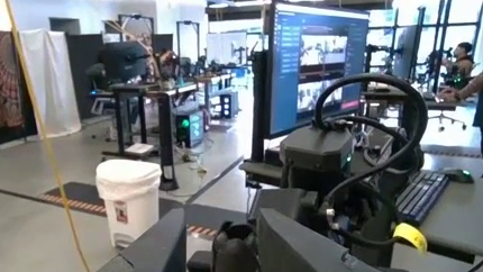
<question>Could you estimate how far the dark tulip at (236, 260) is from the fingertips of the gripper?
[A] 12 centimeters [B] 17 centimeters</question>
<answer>A</answer>
